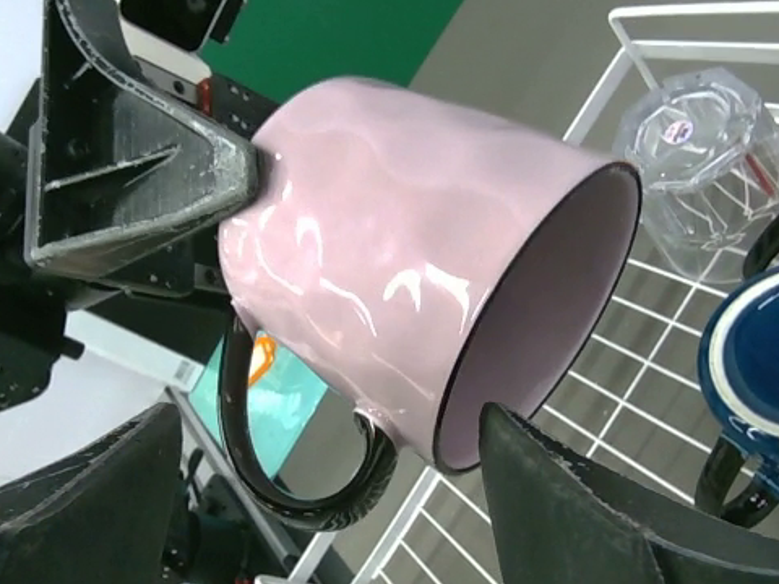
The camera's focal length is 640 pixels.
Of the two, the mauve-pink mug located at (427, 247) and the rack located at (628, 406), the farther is the rack.
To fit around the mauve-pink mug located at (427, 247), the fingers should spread 10.8 centimetres.
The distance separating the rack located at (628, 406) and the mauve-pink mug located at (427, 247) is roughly 31.1 centimetres.
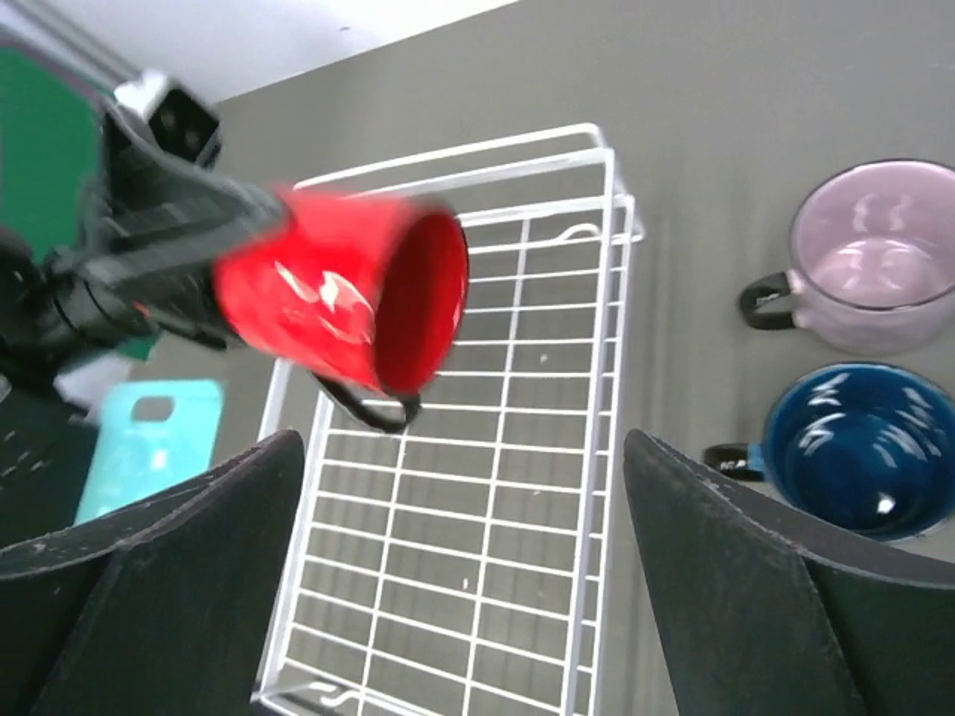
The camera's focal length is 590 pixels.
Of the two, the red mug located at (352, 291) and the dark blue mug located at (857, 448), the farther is the dark blue mug.
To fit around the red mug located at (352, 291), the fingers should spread 9.5 centimetres.
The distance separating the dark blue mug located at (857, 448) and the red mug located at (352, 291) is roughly 31.2 centimetres.
